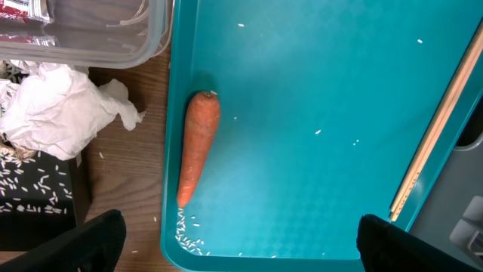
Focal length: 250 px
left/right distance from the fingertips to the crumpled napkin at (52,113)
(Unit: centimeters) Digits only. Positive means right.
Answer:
-13
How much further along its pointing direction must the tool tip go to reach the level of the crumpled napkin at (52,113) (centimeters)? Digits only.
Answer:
8
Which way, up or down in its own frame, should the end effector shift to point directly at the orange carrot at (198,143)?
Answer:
down
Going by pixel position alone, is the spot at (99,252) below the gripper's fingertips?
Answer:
yes
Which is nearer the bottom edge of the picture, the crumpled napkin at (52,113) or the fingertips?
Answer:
the fingertips
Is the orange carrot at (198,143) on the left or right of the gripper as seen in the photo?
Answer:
left
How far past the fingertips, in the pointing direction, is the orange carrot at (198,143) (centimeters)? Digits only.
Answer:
12
